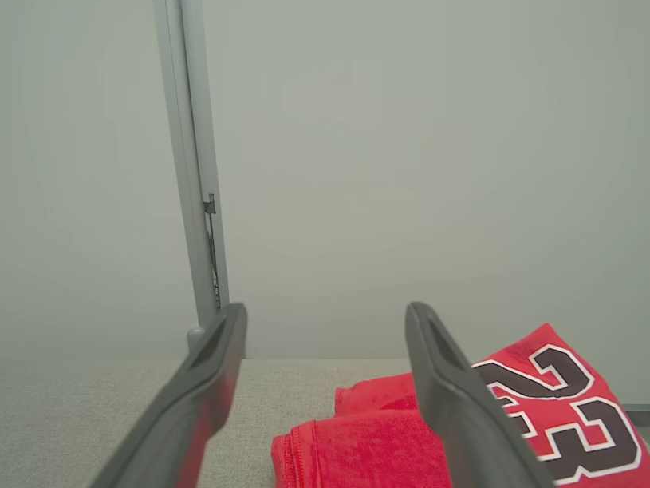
**Please report the distance between the lens and point (53,1). I need it in centimetres.**
60

**what depth is point (621,388) at
I need it in centimetres.**
79

**From the viewpoint of this shot, is point (560,234) under 100 cm away?**
yes

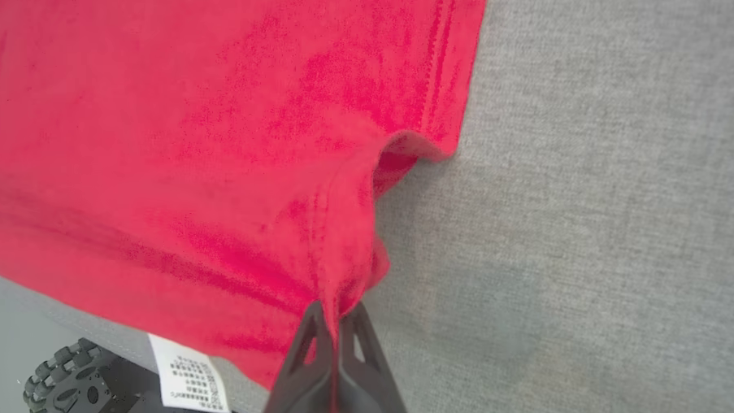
**Please report the distance between the lens and point (576,92). I need it in centimetres.**
16

**what depth is point (466,336) at
I need it in centimetres.**
16

**From the viewpoint of this shot, is point (586,112) under 6 cm away?**
no

